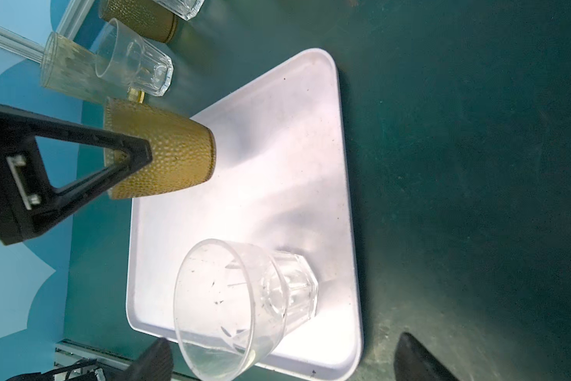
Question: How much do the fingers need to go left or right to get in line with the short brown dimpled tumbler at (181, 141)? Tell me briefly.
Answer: Should be 0.077 m to the left.

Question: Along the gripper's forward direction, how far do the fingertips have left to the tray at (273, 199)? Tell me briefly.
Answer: About 0.178 m, forward only.

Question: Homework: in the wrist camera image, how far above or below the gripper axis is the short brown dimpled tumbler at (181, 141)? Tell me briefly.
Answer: Jog 0.032 m up.

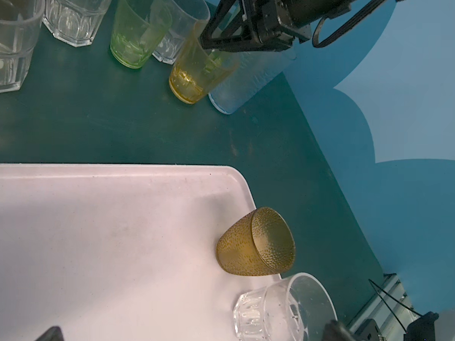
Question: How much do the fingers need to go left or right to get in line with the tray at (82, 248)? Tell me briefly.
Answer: Should be 0.104 m to the left.

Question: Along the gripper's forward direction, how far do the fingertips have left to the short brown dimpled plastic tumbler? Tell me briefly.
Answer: About 0.156 m, forward only.

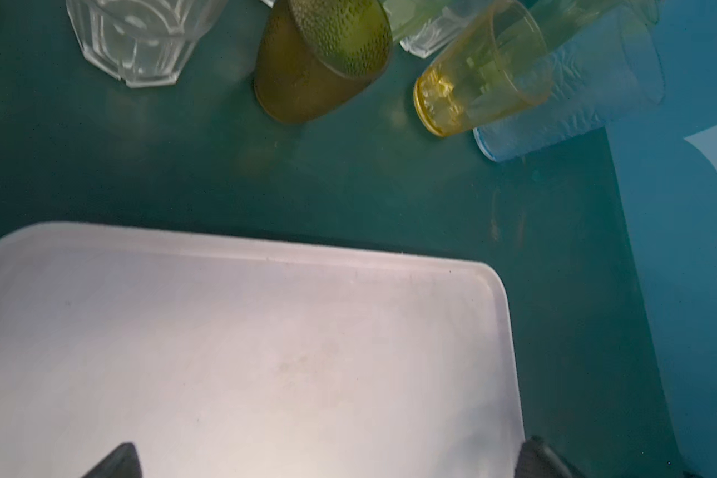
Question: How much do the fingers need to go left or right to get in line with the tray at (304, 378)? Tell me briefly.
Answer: Should be 0.013 m to the left.

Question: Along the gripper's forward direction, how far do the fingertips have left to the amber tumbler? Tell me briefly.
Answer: About 0.168 m, forward only.

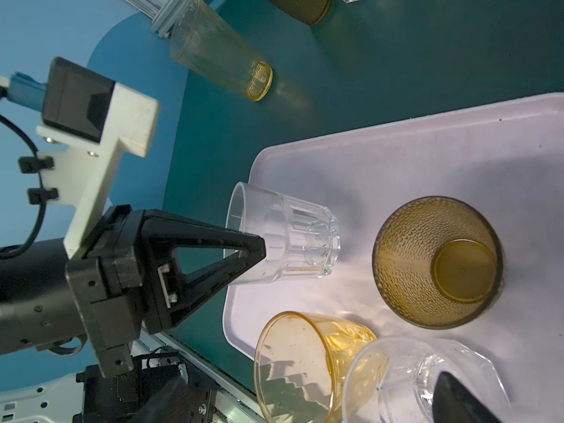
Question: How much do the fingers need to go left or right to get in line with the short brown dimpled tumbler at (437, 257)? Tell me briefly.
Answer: Should be 0.112 m to the right.

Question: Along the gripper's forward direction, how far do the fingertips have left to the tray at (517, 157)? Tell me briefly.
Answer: About 0.151 m, forward only.

